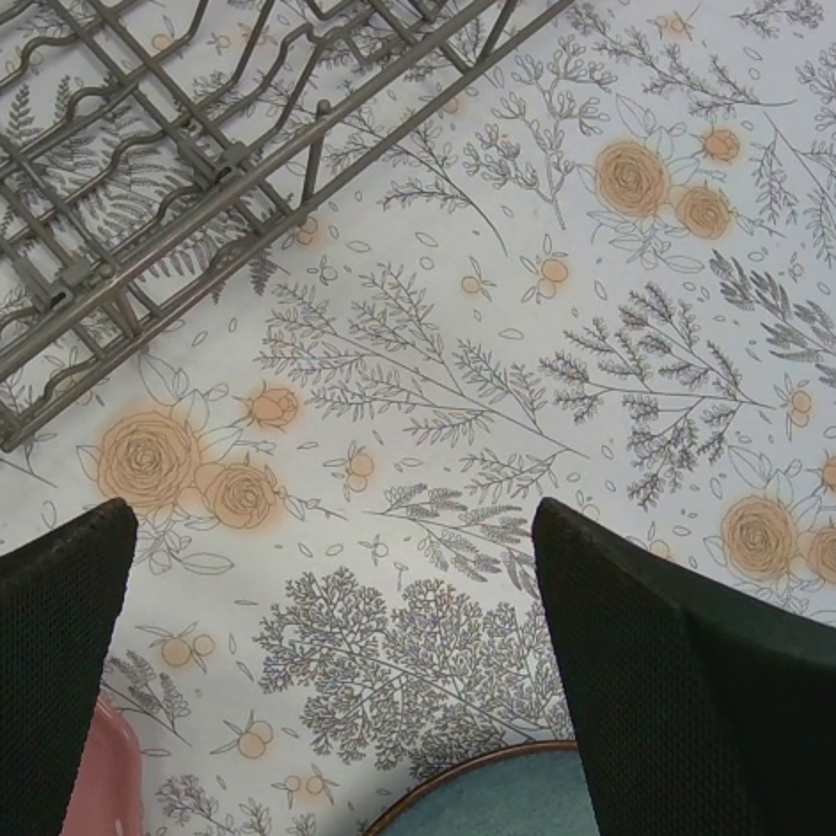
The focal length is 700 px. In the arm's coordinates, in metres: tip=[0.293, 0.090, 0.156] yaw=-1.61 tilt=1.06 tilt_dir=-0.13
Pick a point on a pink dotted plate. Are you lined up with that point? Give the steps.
Pink dotted plate: pixel (102, 815)
Where the gripper would land if it went straight down: (283, 532)
Offset right in the picture ≈ -0.066 m
Offset up in the picture ≈ -0.104 m
Picture right, in the arm's axes = (cos(yaw), sin(yaw)) = (cos(-1.61), sin(-1.61)) = (-0.039, -0.999)
Picture up, in the arm's axes = (-sin(yaw), cos(yaw)) = (0.999, -0.039)
Move = offset right · picture right + offset up · picture up = -0.066 · (-0.039, -0.999) + (-0.104) · (0.999, -0.039) = (-0.101, 0.070) m
Target = tip + move = (0.293, 0.090) + (-0.101, 0.070) = (0.192, 0.160) m
Distance to move = √((-0.101)² + 0.070²) = 0.123 m
Lined up (within 0.02 m)? 0.123 ≥ 0.02, so no
